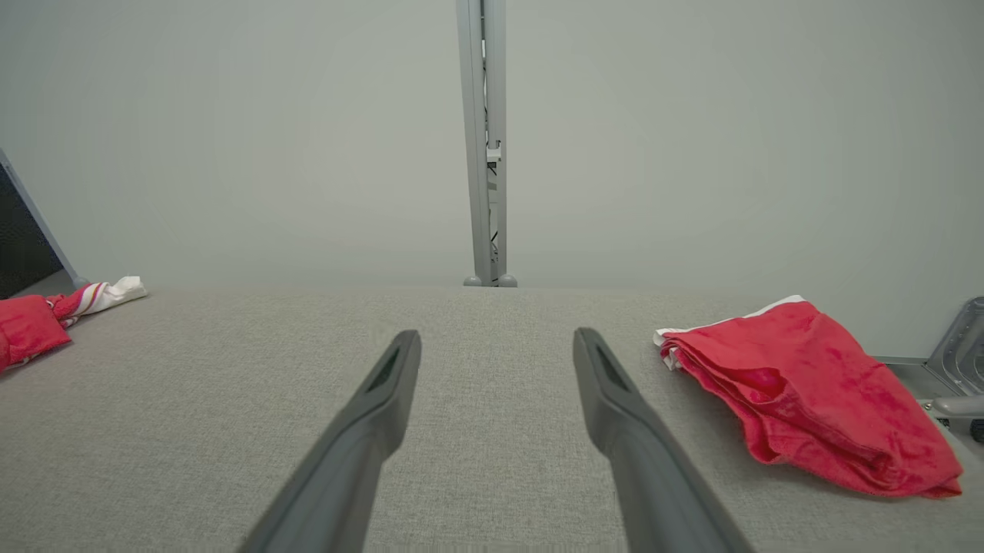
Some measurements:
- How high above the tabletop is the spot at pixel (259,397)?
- around 0.0 centimetres
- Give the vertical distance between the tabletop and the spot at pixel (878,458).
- around 1.6 centimetres
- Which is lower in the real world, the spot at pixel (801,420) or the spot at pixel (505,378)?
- the spot at pixel (505,378)
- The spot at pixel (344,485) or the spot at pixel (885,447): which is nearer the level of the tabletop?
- the spot at pixel (885,447)
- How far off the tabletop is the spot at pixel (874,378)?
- around 2.5 centimetres
